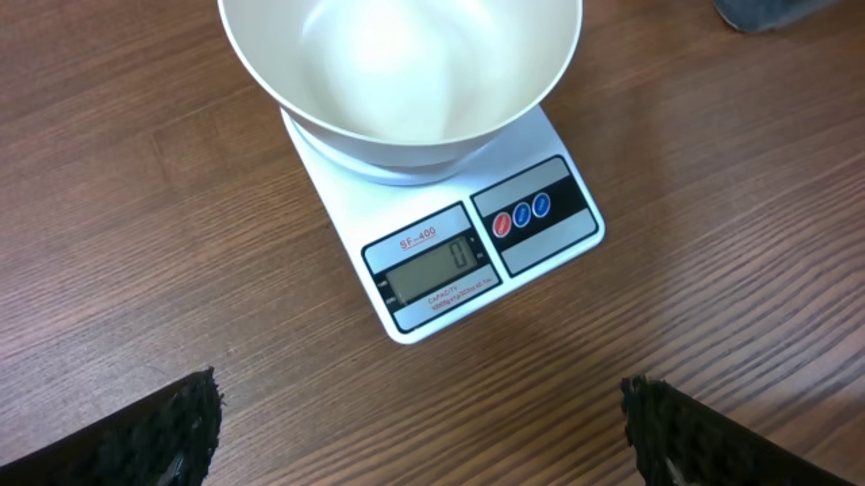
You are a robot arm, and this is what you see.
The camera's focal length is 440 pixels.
(1) Relative to the camera, what is the 3D location of the display? Give three values in centimetres along the axes x right, y down, z forward.
Solution: [-1.0, 1.9, 25.3]
